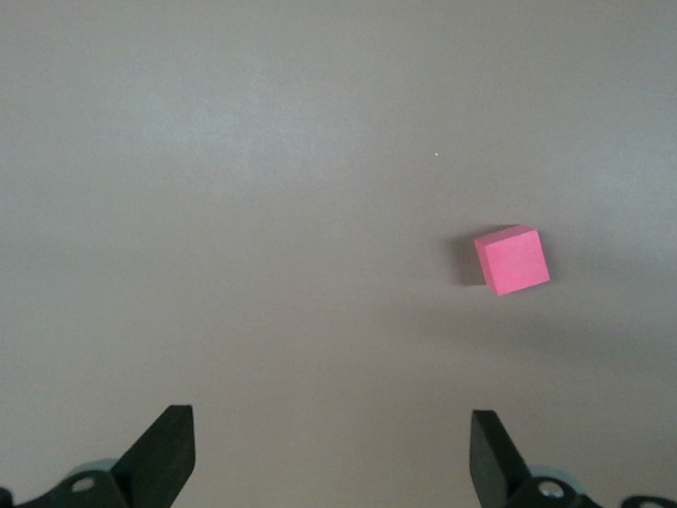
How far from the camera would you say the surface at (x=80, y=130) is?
about 59.5 centimetres
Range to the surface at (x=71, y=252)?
about 62.1 centimetres
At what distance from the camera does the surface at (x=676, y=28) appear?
about 50.3 centimetres
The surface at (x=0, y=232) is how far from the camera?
about 62.7 centimetres
